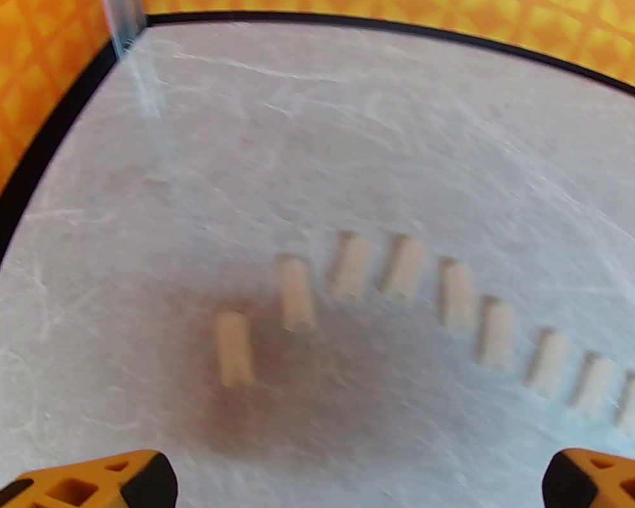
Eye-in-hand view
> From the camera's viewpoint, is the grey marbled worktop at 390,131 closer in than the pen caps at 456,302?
No.
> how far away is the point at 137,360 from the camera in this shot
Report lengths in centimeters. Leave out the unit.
21.2
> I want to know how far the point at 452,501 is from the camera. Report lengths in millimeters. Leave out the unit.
176
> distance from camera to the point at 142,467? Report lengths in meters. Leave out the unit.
0.078
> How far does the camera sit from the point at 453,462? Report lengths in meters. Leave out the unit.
0.187
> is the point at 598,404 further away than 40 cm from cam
No.
